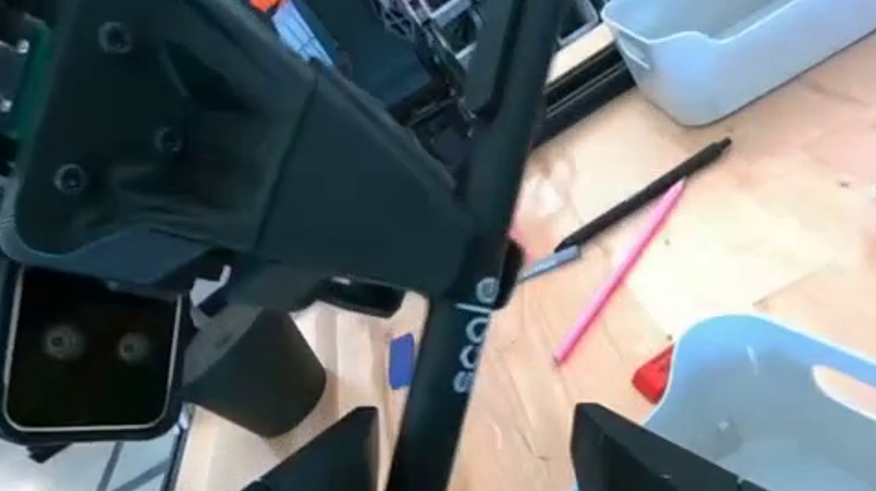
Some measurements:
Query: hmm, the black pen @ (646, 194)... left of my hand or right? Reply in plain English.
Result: The side of the gripper that the black pen @ (646, 194) is on is the right.
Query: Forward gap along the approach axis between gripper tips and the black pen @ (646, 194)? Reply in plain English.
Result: Depth-wise, along the approach, the black pen @ (646, 194) lies in front of the fingers by 0.345 m.
